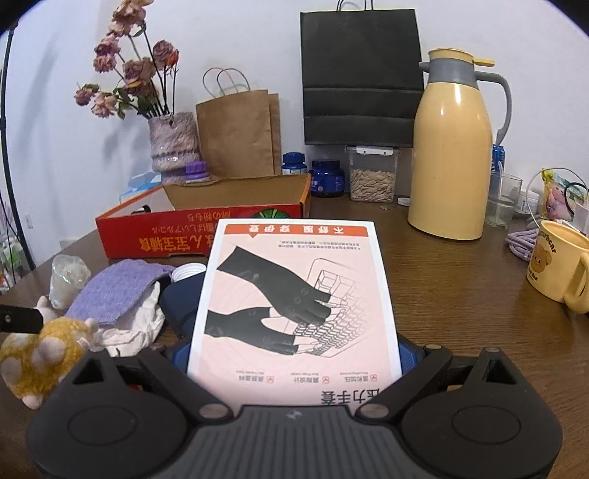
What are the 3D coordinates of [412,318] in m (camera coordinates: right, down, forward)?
(0.107, 0.049, 0.232)

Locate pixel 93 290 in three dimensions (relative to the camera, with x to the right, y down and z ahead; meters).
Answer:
(-0.218, 0.027, 0.236)

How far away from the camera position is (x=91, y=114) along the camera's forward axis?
0.68 m

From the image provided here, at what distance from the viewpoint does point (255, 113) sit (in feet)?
1.83

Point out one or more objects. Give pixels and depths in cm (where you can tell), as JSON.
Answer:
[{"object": "table", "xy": [442, 295], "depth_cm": 26.0}, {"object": "yellow bear mug", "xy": [556, 265]}, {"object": "glove box", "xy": [295, 306], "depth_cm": 11.6}]

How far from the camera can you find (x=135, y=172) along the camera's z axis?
30.09 inches

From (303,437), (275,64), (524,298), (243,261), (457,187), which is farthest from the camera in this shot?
(275,64)

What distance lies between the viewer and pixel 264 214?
32.0 cm

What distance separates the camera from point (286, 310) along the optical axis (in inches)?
4.53

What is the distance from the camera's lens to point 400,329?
8.67 inches

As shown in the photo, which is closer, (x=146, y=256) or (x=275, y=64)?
(x=146, y=256)

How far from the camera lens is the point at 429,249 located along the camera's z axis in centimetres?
35.6

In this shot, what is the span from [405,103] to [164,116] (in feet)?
1.80

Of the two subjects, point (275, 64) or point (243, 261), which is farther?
point (275, 64)

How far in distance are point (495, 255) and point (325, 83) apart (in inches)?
17.81

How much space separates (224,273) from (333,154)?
0.60 meters

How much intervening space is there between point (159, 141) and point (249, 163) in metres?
0.24

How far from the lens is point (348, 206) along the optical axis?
1.808 feet
